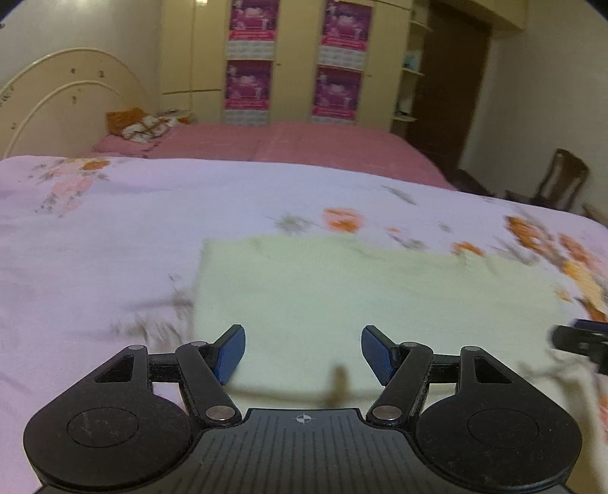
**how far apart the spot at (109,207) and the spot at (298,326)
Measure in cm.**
29.2

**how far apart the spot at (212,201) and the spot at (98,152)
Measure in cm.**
137.6

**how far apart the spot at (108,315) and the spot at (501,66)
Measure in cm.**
378.1

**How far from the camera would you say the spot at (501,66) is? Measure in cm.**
204.0

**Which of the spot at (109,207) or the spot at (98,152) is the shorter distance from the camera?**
spot at (109,207)

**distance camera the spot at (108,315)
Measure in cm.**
19.2

